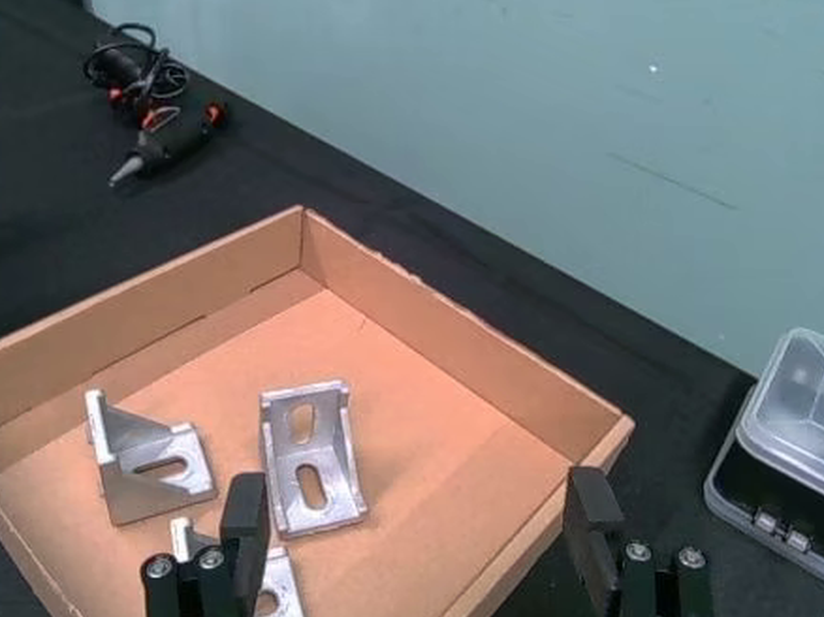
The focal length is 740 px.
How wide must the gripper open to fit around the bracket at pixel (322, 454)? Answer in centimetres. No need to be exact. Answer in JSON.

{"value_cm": 4}

